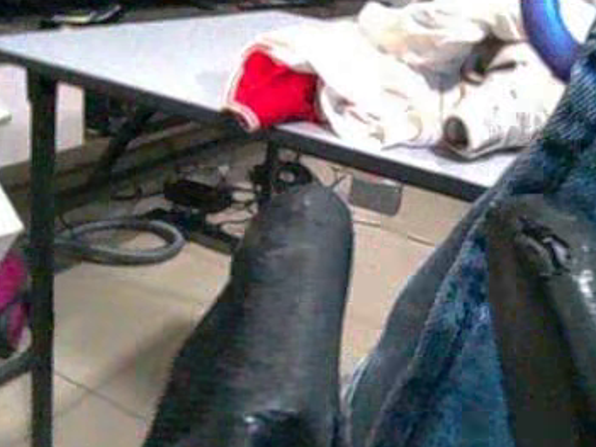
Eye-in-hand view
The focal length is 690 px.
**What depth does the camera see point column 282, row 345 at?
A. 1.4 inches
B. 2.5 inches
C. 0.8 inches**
B

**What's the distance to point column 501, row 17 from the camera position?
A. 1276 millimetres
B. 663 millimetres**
B

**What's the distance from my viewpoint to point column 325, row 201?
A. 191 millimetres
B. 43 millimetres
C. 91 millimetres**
C

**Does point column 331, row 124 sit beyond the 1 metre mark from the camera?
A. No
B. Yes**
A

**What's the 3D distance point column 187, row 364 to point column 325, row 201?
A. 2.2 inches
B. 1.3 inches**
B

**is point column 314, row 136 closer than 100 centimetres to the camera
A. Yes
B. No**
A

